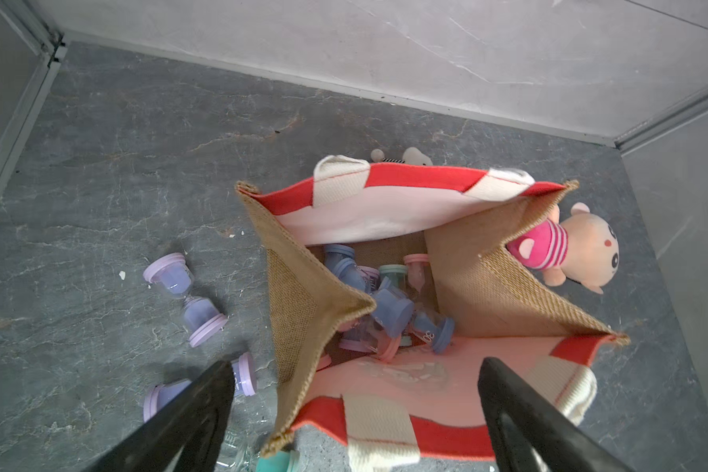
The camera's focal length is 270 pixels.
how far do I still have to push forward to be even with the bag at (x=463, y=283)
No need to be exact.
Answer: 0.15 meters.
What's the sideways correction so the jaws line up with the bag at (x=463, y=283)? No need to be exact.
Answer: 0.11 meters to the right.
